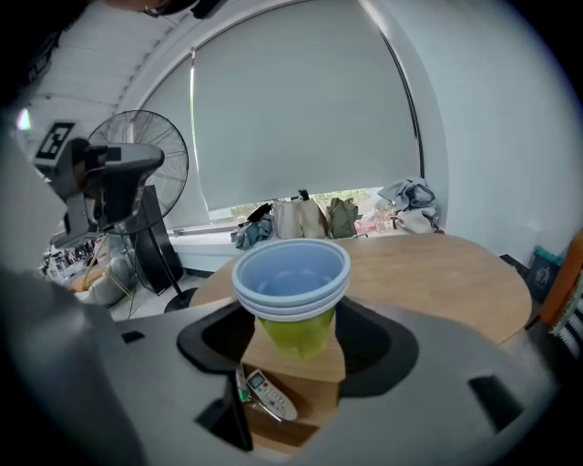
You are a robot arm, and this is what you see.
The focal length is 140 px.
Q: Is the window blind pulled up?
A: No, the blind is pulled down over most of the window.
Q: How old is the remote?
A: Can't tell from the photo.
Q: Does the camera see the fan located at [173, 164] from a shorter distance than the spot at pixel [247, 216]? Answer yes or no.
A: Yes.
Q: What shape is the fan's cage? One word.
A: Round
